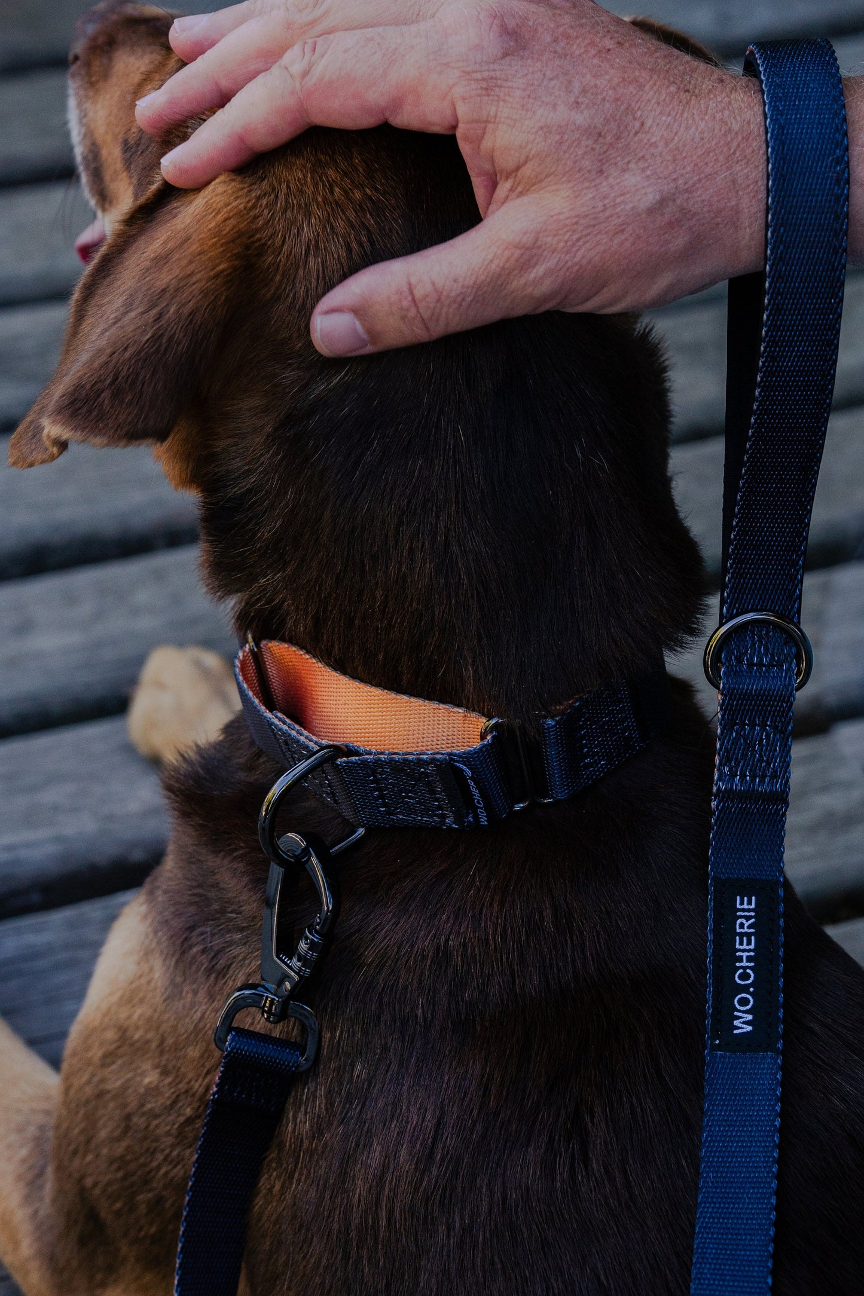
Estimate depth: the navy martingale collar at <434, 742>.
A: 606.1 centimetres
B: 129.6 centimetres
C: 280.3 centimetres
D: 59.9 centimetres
D: 59.9 centimetres
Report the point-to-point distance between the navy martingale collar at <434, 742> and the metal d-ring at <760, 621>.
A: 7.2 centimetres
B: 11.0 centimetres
B: 11.0 centimetres
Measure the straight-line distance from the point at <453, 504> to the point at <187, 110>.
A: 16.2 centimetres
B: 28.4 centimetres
A: 16.2 centimetres
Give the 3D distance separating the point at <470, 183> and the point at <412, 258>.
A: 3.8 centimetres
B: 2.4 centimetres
A: 3.8 centimetres
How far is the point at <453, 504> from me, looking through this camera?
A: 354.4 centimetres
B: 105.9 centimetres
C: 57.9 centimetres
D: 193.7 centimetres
C: 57.9 centimetres
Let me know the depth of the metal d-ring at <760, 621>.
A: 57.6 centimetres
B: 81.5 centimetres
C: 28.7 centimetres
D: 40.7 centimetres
A: 57.6 centimetres
